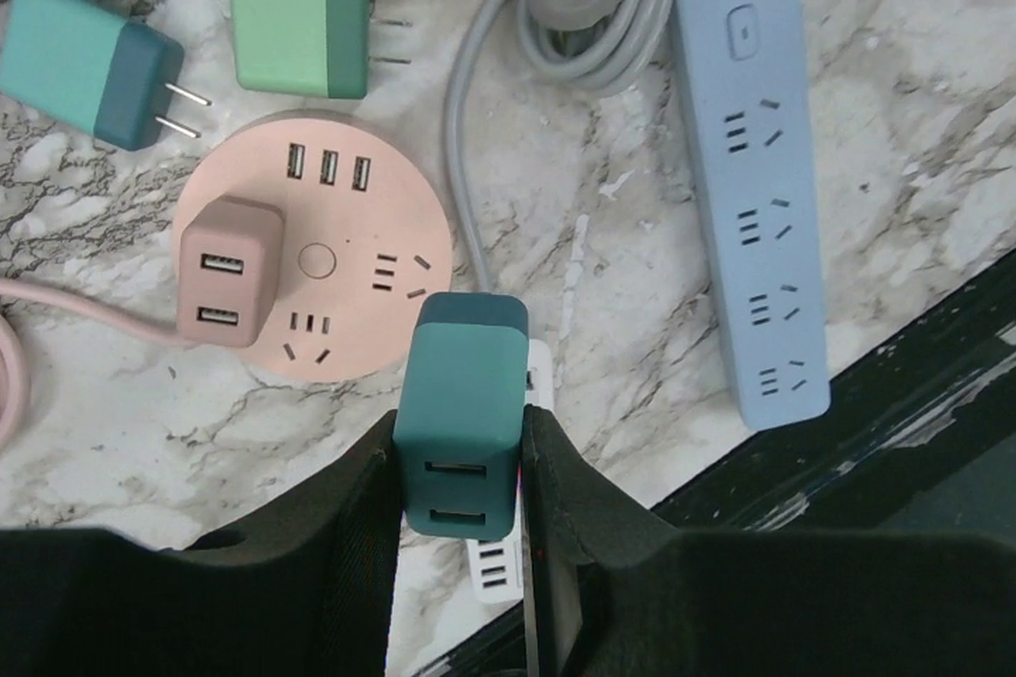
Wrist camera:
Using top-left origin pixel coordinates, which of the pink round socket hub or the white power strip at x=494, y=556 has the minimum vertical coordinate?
the pink round socket hub
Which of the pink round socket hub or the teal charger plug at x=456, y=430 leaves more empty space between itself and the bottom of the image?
the pink round socket hub
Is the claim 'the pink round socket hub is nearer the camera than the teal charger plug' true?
no
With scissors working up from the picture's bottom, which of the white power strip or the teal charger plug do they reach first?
the white power strip
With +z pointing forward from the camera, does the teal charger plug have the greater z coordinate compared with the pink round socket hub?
no
